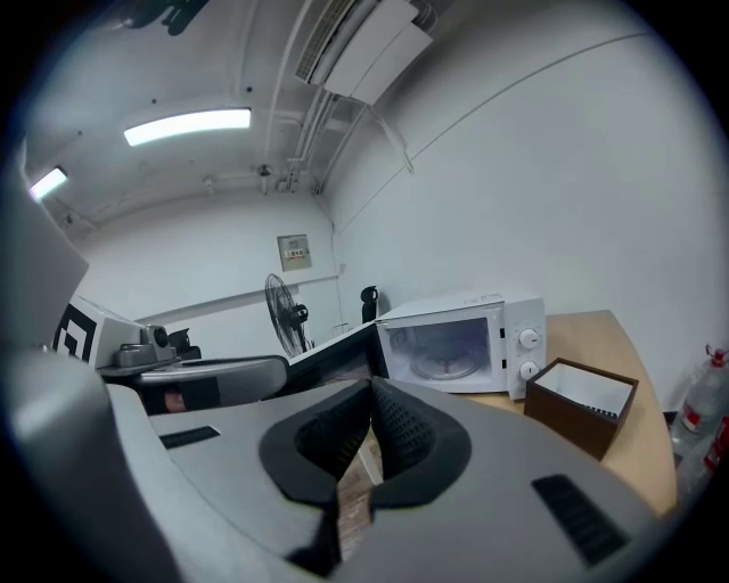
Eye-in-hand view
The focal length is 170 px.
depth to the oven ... 2 feet
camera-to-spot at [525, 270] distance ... 3 feet
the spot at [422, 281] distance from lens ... 5 feet
